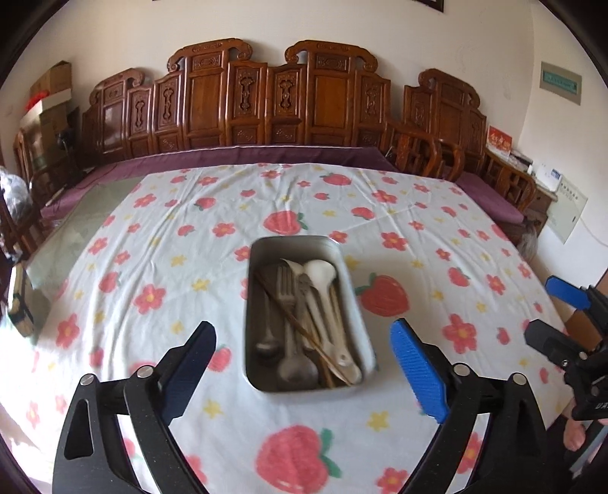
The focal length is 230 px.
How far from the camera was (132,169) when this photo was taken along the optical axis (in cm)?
92.4

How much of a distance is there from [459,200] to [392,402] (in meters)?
0.65

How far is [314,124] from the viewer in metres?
1.12

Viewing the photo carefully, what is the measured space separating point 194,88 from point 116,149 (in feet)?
2.19

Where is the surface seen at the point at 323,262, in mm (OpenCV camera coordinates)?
(27, 6, 324)

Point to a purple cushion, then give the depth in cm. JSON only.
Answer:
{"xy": [266, 154], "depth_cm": 99.8}

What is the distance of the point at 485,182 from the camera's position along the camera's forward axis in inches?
43.66

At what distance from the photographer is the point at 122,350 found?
22.0 cm

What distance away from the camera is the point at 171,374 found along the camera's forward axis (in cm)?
6.9

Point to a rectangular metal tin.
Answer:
[255, 304]

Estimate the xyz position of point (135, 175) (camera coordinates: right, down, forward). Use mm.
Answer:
(-814, -404, 863)

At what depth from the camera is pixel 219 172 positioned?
1.943ft

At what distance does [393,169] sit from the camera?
982 mm

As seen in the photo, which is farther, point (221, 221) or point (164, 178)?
point (164, 178)

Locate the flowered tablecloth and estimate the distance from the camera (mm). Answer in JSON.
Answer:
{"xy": [152, 243], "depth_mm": 369}

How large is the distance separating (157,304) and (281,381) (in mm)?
202

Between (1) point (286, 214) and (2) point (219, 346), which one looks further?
(1) point (286, 214)

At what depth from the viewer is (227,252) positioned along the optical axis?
0.36 m

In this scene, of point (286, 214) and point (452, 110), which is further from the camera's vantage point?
point (452, 110)

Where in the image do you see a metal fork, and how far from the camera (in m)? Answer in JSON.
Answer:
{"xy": [286, 289], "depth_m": 0.309}

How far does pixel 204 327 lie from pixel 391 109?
1.48 meters
